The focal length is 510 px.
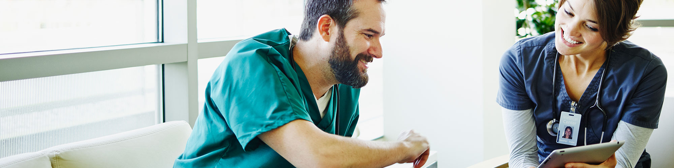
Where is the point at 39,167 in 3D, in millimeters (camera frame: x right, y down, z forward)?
(-863, 242, 1473)

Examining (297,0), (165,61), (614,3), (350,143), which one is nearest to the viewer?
(350,143)

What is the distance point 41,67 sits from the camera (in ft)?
5.57

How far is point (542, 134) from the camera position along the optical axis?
1.90 m

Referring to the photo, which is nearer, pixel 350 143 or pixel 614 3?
pixel 350 143

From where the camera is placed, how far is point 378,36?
141 centimetres

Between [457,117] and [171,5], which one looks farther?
[457,117]

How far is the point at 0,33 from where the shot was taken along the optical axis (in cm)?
174

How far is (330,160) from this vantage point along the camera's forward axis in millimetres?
1169

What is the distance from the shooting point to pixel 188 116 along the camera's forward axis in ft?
7.21

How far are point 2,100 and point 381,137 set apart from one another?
2331 mm

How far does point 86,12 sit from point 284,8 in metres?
1.16

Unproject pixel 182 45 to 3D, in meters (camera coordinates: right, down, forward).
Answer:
(-0.64, -0.16, 2.11)

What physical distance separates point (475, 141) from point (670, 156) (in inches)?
43.1

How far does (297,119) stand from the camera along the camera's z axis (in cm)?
118

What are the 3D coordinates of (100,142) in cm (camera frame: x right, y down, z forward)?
(-77, 19, 165)

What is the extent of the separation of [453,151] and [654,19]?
1532 mm

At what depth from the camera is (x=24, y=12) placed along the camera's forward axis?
1791mm

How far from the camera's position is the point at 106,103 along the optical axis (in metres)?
2.07

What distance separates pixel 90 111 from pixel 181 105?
1.18ft

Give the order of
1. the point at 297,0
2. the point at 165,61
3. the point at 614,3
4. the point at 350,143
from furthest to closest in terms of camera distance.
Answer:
1. the point at 297,0
2. the point at 165,61
3. the point at 614,3
4. the point at 350,143

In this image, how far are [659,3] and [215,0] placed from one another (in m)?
2.87

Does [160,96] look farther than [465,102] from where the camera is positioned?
No
